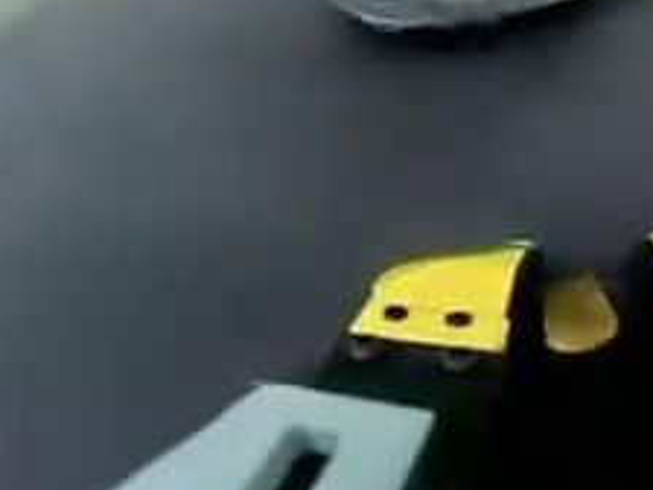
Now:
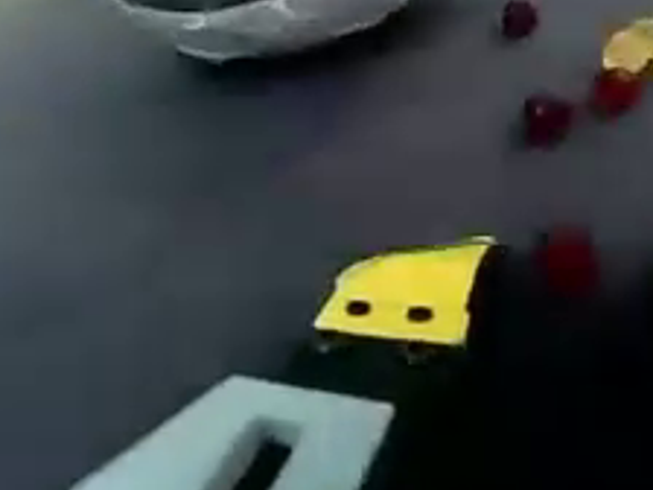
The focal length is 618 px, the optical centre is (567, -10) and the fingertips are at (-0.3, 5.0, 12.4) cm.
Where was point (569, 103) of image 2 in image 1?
out of view
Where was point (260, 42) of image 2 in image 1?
[456, 10]
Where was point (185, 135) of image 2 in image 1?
[346, 106]
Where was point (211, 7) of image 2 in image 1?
out of view
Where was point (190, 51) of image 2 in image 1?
[367, 17]
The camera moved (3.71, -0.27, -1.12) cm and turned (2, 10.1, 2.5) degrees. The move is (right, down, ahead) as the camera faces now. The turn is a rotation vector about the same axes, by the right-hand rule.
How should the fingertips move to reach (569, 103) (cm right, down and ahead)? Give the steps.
In image 1: out of view, so can't triangulate
Depth ~ 17.8 cm
Right of the camera = (x - centre x) * depth / focal length = (569 - 567) * 17.8 / 618 = 0.1 cm
Down from the camera = (y - centre y) * depth / focal length = (103 - (-10)) * 17.8 / 618 = 3.3 cm
From the fingertips = (right, down, depth) - fingertips = (0.1, 3.3, 17.8) - (-0.3, 5.0, 12.4) = (0.4, -1.7, 5.4) cm
Would the fingertips close on that exact spot? no
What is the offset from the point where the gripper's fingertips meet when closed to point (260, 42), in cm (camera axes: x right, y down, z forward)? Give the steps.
In image 1: (456, 10)
Lens distortion: too large to triangulate
Depth ~ 20.1 cm
Right of the camera ~ -11.0 cm
Down from the camera ~ 1.9 cm
From the fingertips = (right, down, depth) - fingertips = (-11.0, 1.9, 20.1) - (-0.3, 5.0, 12.4) = (-10.7, -3.1, 7.7) cm
Would the fingertips close on that exact spot? no
